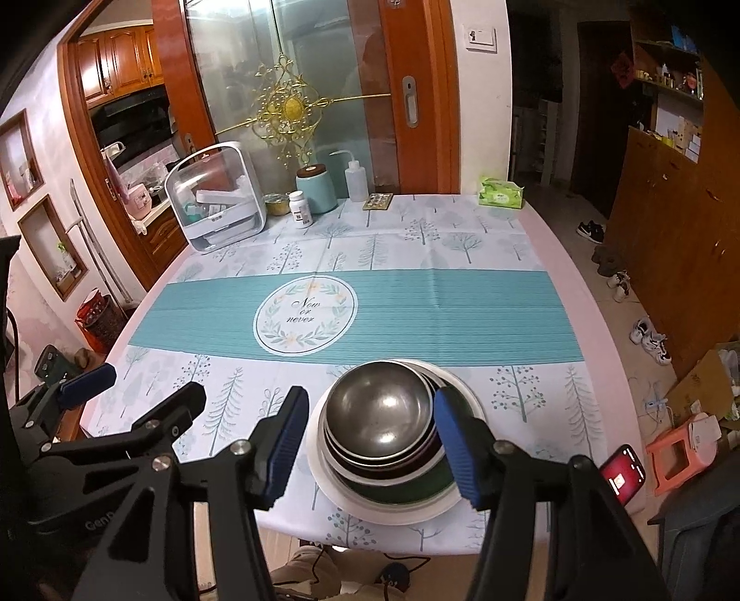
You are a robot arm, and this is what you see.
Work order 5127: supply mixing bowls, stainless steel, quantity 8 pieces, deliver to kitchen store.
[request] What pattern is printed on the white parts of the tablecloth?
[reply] Trees and plants
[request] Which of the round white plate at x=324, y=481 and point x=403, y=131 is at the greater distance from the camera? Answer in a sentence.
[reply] Given the round white plate at x=324, y=481 and point x=403, y=131, the farther one from the lens is point x=403, y=131.
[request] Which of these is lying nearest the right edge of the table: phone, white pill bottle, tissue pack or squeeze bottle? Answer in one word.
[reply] Phone
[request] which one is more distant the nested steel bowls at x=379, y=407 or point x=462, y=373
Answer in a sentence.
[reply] Out of the nested steel bowls at x=379, y=407 and point x=462, y=373, the one further from the camera is point x=462, y=373.
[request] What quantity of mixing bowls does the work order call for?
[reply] 8 pieces
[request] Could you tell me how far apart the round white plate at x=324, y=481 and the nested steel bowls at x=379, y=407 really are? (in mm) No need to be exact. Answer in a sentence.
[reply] Measured point to point, the round white plate at x=324, y=481 and the nested steel bowls at x=379, y=407 are 123 millimetres apart.
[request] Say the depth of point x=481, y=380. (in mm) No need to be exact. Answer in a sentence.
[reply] From the viewpoint of this photo, point x=481, y=380 is 377 millimetres away.
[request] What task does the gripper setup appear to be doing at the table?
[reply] Handling stacked dishes
